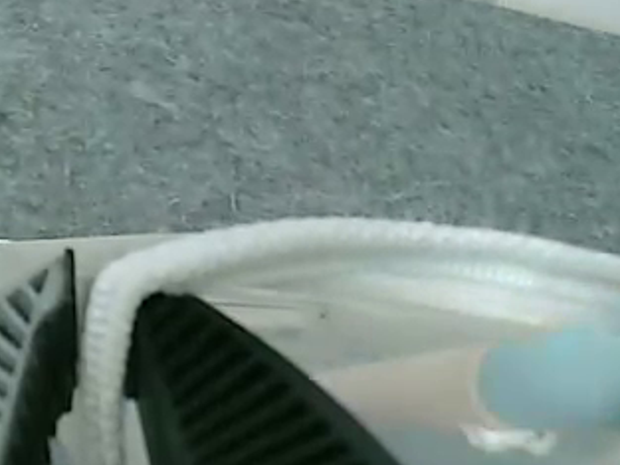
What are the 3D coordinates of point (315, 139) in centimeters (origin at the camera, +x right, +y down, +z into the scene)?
(0.3, -4.7, 45.4)

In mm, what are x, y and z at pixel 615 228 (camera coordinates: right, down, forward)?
(154, -3, 489)

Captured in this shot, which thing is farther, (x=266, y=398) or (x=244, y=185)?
(x=244, y=185)

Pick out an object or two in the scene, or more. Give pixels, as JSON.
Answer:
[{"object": "white soft pouch", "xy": [399, 256]}]

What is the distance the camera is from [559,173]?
1.639 ft

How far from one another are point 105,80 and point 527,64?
0.827ft

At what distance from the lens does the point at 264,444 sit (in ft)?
0.32

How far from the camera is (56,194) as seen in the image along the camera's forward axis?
1.268 ft

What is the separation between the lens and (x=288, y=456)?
0.310 feet

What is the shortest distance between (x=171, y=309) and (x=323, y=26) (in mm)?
397

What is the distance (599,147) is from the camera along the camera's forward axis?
52.3 cm

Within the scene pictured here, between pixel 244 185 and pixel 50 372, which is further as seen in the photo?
pixel 244 185

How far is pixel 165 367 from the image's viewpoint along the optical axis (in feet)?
0.36

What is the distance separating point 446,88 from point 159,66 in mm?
162

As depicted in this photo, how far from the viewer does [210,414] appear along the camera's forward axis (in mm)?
101

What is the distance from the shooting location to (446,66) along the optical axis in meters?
0.52

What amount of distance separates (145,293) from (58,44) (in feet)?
1.10
